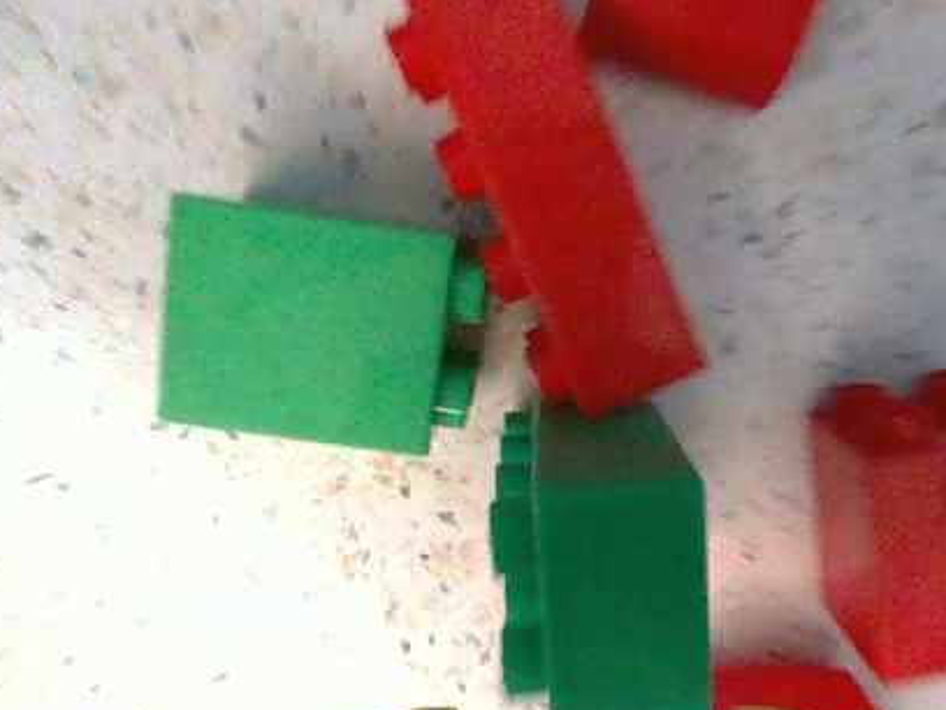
Prompt: Say the red square block at (940, 486) is blown rightward. Does it drift toward the middle or the edge of the image?
[1] the middle
[2] the edge
Response: 2

Prompt: If the robot clears objects from left to right in the image, which does it pick first, the green block at (307, 323) or the red square block at (940, 486)?
[1] the red square block
[2] the green block
Response: 2

Prompt: Pushing the green block at (307, 323) from its left side in the image, would it travel toward the edge or the middle of the photo?
[1] the middle
[2] the edge
Response: 1

